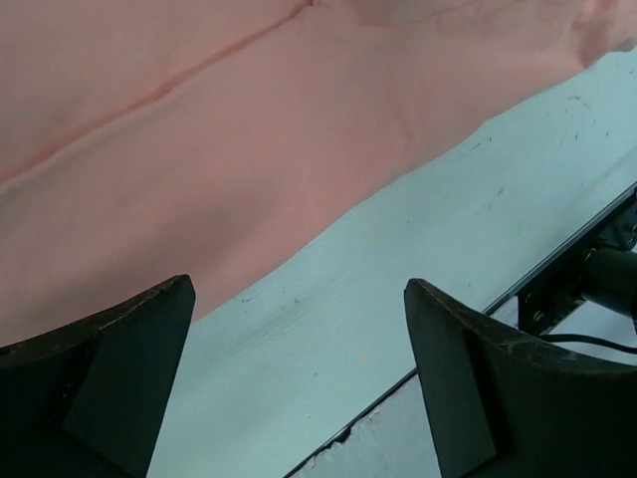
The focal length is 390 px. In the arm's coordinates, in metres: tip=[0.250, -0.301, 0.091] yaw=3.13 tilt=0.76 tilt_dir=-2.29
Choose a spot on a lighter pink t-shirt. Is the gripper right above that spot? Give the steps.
Lighter pink t-shirt: at (193, 136)
Spot straight below the gripper: (232, 237)
Offset right in the picture ≈ -0.016 m
Offset up in the picture ≈ 0.052 m
Picture right, in the arm's axes = (cos(yaw), sin(yaw)) = (cos(3.13), sin(3.13)) = (-1.000, 0.012)
Picture up, in the arm's axes = (-sin(yaw), cos(yaw)) = (-0.012, -1.000)
Move = offset right × picture right + offset up × picture up = -0.016 × (-1.000, 0.012) + 0.052 × (-0.012, -1.000) = (0.015, -0.052) m
New position = tip + move = (0.250, -0.301) + (0.015, -0.052) = (0.265, -0.353) m
Distance to move = √(0.015² + (-0.052)²) = 0.054 m
Lined up (within 0.02 m)? 0.054 ≥ 0.02, so no
